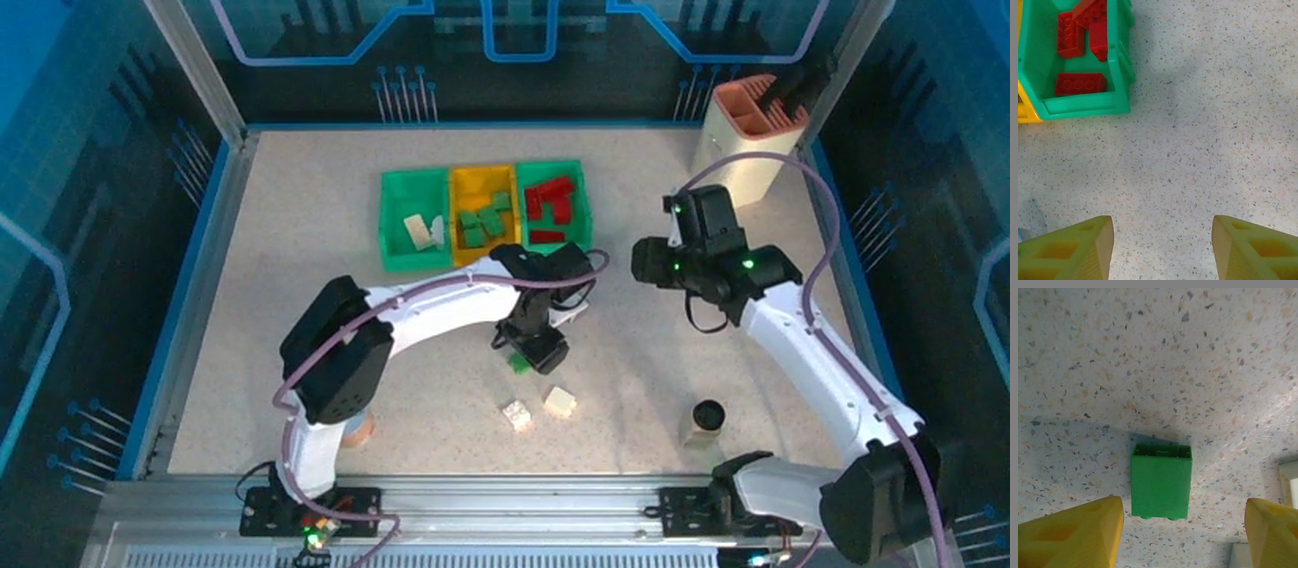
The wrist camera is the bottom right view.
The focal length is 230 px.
What depth does the camera see the green lego located at (1161, 482) at (millimetres)? No need to be exact. Write numbers in words.

one hundred twenty-two millimetres

Jaw opening for the green lego located at (1161, 482) (millimetres)? No need to be exact. Write numbers in words.

thirty-two millimetres

